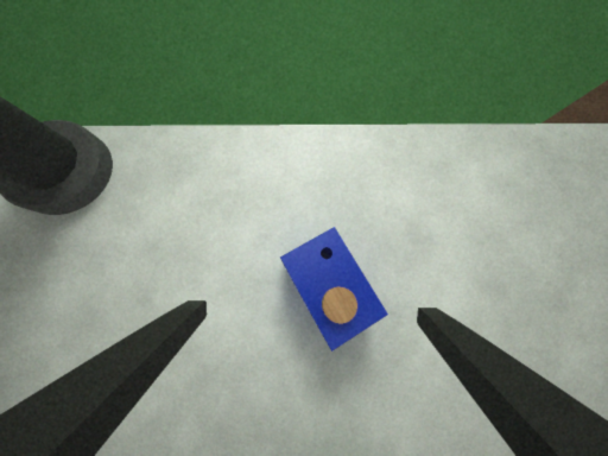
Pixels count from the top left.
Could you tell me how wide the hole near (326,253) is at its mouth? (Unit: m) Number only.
0.009
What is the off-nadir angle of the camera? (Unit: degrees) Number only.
14
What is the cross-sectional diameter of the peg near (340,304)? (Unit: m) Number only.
0.023
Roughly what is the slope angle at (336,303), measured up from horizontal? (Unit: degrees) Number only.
0
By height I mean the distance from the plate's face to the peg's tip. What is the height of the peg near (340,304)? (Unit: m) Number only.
0.006
